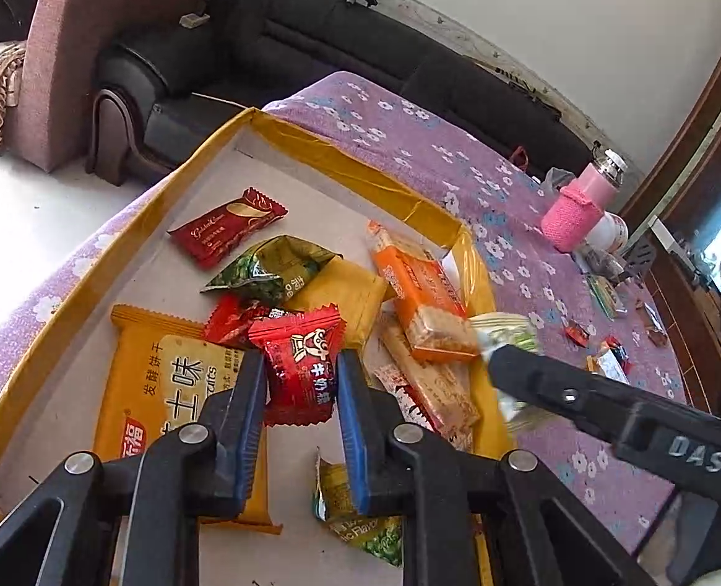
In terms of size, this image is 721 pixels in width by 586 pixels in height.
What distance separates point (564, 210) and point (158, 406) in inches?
23.93

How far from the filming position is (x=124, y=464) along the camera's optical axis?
69mm

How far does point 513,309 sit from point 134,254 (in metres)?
0.343

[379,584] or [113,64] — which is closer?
[379,584]

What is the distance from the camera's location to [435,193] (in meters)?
0.418

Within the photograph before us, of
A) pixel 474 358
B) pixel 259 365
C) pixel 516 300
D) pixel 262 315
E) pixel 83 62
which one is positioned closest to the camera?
pixel 259 365

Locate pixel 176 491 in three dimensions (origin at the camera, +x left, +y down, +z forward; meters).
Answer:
(0.033, 0.039, 0.060)

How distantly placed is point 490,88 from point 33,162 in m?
1.861

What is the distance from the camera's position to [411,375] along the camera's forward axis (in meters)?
0.223

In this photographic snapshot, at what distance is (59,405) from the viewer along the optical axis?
0.112 m

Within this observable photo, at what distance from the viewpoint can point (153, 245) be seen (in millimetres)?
184

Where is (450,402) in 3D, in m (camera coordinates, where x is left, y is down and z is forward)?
(-0.055, 0.065, 0.216)

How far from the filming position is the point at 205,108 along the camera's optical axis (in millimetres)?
1027

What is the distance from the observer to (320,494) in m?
0.148

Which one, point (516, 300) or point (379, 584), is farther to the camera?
point (516, 300)

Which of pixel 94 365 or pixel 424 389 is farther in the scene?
pixel 424 389

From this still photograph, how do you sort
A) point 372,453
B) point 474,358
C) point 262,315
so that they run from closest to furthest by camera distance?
point 372,453 → point 262,315 → point 474,358

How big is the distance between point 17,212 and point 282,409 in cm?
135.3

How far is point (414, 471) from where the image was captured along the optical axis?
73 mm

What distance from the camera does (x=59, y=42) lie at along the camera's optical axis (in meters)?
0.656

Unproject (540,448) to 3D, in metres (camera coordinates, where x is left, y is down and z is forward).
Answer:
(-0.150, 0.126, 0.268)

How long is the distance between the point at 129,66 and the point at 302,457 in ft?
4.103

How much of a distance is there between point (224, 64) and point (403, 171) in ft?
4.099
